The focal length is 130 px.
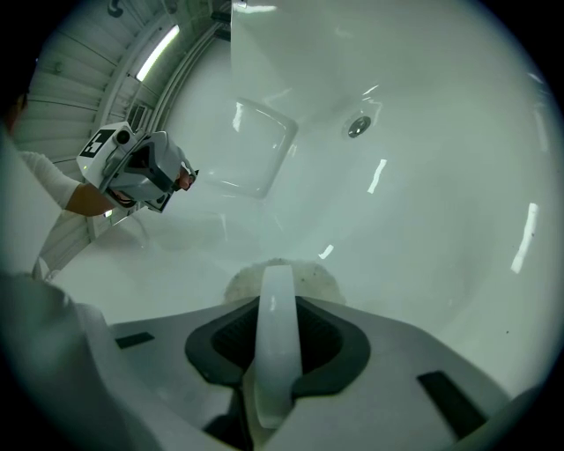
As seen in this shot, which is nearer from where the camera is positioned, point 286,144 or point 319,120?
point 319,120

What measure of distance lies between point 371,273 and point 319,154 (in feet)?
1.211

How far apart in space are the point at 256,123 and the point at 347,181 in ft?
2.326

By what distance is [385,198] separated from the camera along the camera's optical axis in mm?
177

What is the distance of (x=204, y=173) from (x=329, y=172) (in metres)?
0.789

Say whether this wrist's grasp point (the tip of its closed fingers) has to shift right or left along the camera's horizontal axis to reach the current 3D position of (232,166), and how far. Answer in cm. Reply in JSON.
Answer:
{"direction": "left", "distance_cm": 29.2}

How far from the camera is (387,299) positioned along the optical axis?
137 mm

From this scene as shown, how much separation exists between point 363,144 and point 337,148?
0.088 m

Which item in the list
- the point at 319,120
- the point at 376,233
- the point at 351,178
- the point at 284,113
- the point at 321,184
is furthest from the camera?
the point at 284,113

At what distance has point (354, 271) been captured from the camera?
0.647 ft

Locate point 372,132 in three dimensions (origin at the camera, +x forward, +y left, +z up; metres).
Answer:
(0.213, -0.192, 0.208)

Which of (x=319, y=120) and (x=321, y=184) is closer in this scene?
(x=321, y=184)

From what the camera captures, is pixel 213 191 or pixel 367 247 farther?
pixel 213 191

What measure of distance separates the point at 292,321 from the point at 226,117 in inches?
39.61

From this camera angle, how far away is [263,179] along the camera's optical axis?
28.88 inches

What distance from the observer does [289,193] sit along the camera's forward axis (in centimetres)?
49.9

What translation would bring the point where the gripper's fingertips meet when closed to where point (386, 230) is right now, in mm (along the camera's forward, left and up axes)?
(60, -160, 54)

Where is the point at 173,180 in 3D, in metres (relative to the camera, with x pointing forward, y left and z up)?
(0.106, 0.107, 0.050)

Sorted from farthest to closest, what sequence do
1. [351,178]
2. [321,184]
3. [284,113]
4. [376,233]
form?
[284,113], [321,184], [351,178], [376,233]

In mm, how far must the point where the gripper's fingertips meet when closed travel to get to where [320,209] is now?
256

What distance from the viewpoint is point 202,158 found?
2.352ft

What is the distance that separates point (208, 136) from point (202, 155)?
0.409 feet

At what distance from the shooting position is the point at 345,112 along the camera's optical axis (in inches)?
11.51

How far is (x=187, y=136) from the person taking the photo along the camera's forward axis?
0.664 meters

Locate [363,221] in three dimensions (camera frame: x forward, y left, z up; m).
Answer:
(0.205, -0.139, 0.016)

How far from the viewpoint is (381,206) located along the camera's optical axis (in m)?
0.182
